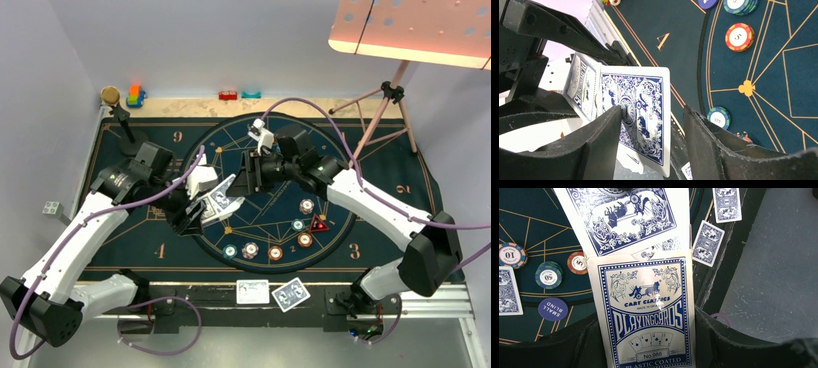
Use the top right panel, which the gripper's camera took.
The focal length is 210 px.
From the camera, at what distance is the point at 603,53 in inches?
8.16

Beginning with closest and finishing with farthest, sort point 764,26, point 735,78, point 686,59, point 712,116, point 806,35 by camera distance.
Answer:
point 806,35, point 764,26, point 735,78, point 712,116, point 686,59

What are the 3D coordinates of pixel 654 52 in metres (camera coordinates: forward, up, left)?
(0.462, 0.086, 0.010)

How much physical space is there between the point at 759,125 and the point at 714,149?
0.259 m

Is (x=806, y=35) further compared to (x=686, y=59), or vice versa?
(x=686, y=59)

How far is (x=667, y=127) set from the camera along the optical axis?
0.124 m

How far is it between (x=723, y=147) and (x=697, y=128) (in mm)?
29

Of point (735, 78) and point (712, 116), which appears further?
point (712, 116)

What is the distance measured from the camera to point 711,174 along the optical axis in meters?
0.081

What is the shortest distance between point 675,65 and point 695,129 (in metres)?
0.317

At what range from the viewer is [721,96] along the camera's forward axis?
13.52 inches

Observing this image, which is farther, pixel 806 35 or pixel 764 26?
pixel 764 26

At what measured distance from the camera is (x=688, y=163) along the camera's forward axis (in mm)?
407

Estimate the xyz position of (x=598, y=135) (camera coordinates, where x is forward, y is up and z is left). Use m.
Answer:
(0.088, -0.020, 0.026)

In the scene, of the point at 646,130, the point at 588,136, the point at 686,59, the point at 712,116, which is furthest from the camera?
the point at 686,59

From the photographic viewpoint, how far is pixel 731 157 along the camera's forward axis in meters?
0.061

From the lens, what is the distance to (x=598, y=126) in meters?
0.099

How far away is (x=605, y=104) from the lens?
167mm

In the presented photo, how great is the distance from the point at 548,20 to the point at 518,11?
2.5cm

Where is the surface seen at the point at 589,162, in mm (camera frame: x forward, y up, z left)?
(75, -27, 25)

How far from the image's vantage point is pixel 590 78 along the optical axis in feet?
0.613

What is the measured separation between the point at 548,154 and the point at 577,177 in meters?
0.012

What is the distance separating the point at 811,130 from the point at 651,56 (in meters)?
0.322
